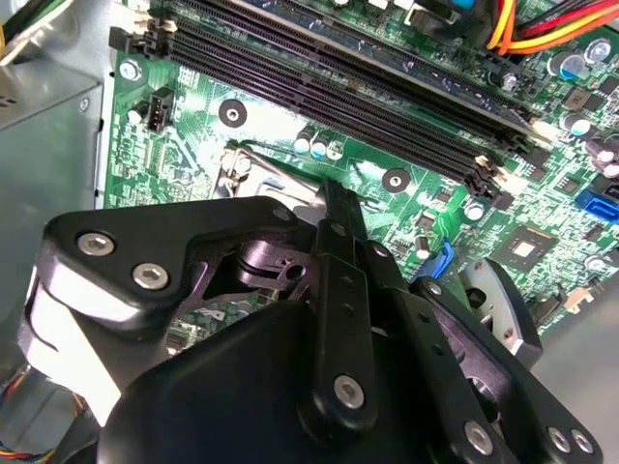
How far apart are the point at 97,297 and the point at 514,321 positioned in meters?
0.126

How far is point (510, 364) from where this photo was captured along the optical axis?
0.098 m

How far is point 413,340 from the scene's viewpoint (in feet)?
0.280

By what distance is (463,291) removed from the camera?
0.157 meters

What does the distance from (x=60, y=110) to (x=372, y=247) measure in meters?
0.126

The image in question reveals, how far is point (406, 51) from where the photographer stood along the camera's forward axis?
0.140 meters

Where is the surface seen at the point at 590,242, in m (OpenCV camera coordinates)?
(0.131, 0.006, 0.175)

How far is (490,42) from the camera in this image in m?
0.107

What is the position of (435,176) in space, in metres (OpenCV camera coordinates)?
(0.055, -0.023, 0.166)

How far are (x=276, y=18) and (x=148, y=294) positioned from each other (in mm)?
87

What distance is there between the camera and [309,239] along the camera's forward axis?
0.395 ft

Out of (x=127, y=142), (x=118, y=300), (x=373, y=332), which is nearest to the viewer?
(x=118, y=300)

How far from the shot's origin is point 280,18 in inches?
4.36

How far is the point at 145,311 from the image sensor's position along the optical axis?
6.5 cm

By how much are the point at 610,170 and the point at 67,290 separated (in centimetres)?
17.8

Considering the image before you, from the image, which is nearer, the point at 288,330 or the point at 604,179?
the point at 288,330

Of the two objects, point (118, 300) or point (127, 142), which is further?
point (127, 142)

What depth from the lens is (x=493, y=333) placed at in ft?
0.442

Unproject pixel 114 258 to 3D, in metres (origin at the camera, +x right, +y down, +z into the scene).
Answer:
(-0.035, 0.005, 0.070)

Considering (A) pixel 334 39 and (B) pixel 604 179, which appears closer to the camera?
(A) pixel 334 39

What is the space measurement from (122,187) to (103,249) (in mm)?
129

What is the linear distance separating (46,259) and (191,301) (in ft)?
0.118

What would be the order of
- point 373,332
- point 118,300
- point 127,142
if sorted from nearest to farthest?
point 118,300
point 373,332
point 127,142
